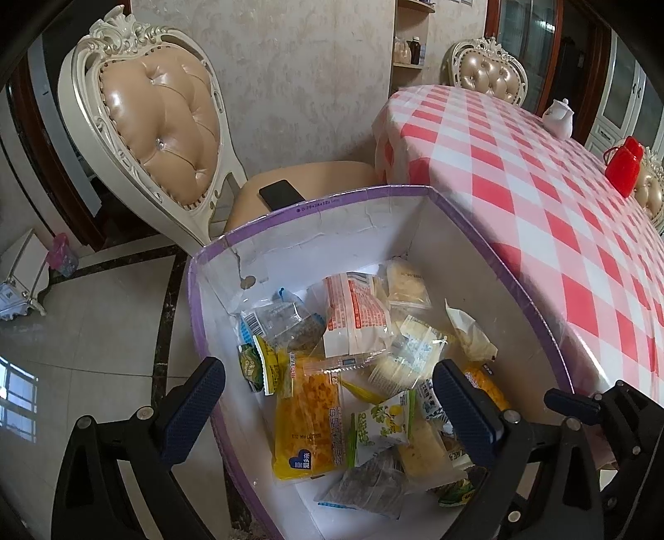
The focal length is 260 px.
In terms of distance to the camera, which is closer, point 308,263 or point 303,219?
point 303,219

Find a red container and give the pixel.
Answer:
[623,166]

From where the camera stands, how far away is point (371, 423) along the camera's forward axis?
179 millimetres

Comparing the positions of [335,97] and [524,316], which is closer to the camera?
[524,316]

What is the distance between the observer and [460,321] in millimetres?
222

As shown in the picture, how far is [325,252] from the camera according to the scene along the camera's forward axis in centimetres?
26.7

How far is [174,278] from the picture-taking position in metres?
1.103

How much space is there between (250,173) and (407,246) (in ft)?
3.412

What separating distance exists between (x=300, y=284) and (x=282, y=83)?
0.935 meters

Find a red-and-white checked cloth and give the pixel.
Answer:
(540, 187)

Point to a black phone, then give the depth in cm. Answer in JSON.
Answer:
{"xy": [282, 193], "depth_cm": 57.9}

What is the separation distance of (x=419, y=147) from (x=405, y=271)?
0.166 metres

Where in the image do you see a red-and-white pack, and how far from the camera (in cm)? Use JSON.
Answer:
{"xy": [355, 312], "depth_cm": 19.5}

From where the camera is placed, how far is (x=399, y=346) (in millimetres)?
224

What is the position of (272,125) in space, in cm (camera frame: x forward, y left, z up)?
(91.3, 23.2, 68.2)

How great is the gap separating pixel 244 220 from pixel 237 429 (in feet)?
1.665

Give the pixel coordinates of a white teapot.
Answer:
(558,116)

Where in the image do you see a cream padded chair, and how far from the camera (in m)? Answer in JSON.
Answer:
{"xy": [166, 133], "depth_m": 0.306}

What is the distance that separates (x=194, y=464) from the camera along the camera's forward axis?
0.641m

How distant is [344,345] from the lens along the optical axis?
0.614ft

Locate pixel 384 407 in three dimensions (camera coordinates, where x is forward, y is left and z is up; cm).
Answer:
(19.0, -4.7, -9.9)

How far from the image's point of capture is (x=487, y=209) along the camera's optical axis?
21.3cm

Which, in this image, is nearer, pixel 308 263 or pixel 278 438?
pixel 278 438
